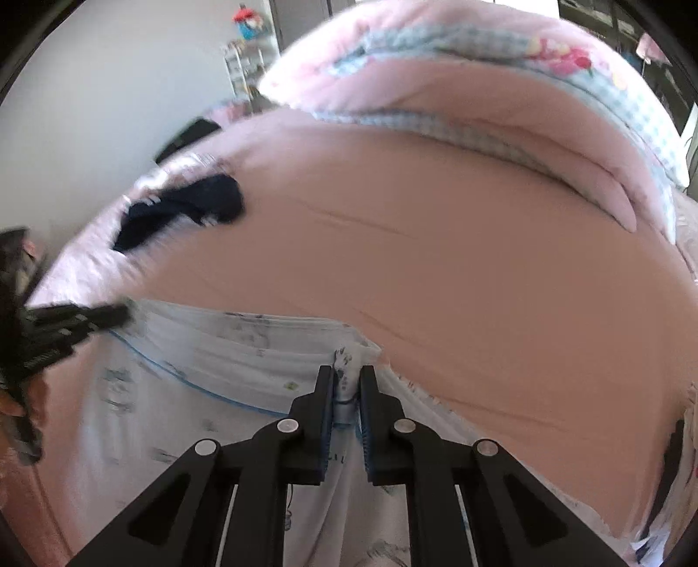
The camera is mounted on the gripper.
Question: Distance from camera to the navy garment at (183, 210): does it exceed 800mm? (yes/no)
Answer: No.

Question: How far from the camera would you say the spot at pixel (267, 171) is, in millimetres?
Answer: Roughly 504mm.

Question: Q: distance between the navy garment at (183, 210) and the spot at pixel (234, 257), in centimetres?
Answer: Roughly 18.3cm.

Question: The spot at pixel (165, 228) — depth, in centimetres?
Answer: Roughly 42.4cm.

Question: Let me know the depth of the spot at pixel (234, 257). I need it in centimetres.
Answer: Roughly 33.4cm.

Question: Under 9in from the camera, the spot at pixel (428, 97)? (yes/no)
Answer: No.

